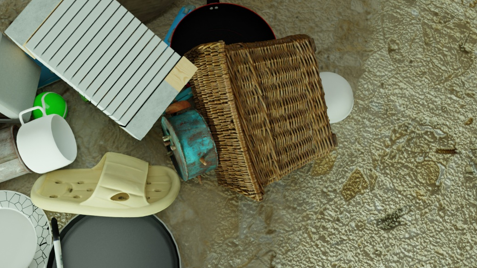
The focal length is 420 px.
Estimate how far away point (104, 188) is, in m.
0.678
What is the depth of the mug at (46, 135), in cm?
73.1
